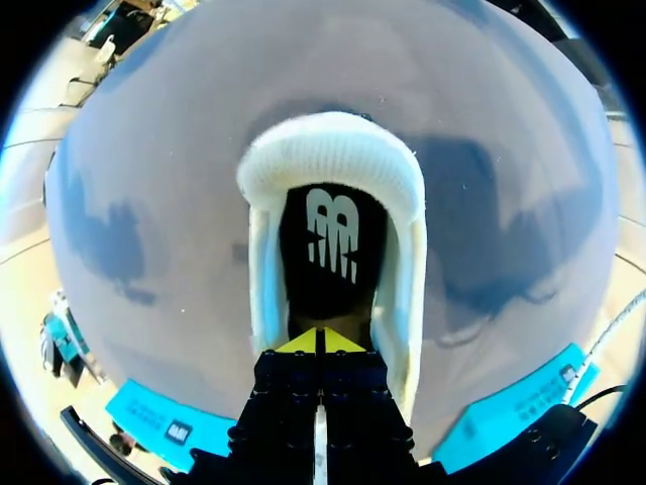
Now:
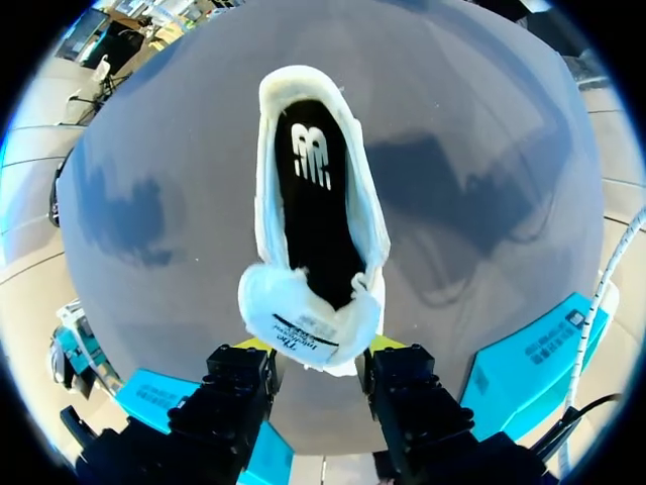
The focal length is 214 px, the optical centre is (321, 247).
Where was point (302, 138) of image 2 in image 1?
[322, 210]
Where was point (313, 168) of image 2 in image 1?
[334, 253]
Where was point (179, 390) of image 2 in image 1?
[168, 412]
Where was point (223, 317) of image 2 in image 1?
[215, 367]
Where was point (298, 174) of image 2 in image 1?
[311, 260]
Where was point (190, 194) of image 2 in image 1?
[171, 236]
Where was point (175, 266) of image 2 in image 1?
[160, 309]
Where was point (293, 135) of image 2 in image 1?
[308, 206]
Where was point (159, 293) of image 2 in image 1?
[146, 328]
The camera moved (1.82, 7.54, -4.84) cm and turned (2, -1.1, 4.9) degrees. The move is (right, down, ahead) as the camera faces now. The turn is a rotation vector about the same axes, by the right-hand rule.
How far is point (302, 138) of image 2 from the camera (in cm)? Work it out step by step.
Match in image 1: (322, 210)
Lens distortion: too large to triangulate
Depth ~ 16.6 cm
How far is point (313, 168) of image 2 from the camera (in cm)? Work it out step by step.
Match in image 1: (334, 253)
Lens distortion: small
With the camera's turn undone = (334, 253) rotated by (-2, 1.1, -4.9) degrees = (339, 259)
Disparity in y = 259 - 168 = 91 px
Pixels from centre = 259 - 247 = 12 px
Depth = (focal length * move down - pixels from centre * move ahead) / disparity = (214 * 7.54 - 12 * (-4.84)) / 91 = (1613.56 - (-58.08)) / 91 = 1671.64 / 91 = 18.4 cm
